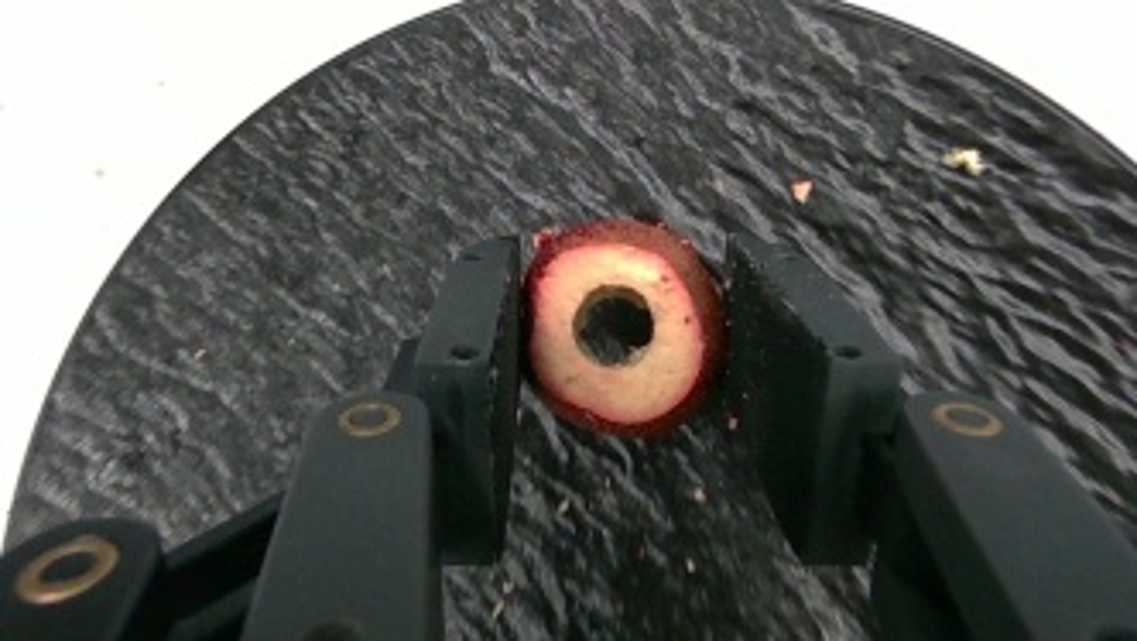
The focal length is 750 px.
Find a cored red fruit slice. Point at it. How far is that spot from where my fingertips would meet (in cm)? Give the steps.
Where the fingertips would meet: at (619, 286), depth ~ 11.2 cm
Cored red fruit slice: at (625, 310), depth ~ 9.6 cm
Ahead = object depth - fingertip depth = 9.6 - 11.2 = -1.6 cm
Right of the fingertips ~ 0.0 cm
Down from the fingertips ~ 0.2 cm
Distance = sqrt(ahead**2 + right**2 + down**2) = sqrt((-1.6)**2 + 0.0**2 + 0.2**2) = 1.6 cm
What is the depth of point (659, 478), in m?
0.12
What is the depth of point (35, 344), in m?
0.16
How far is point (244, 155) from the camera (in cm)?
13.6
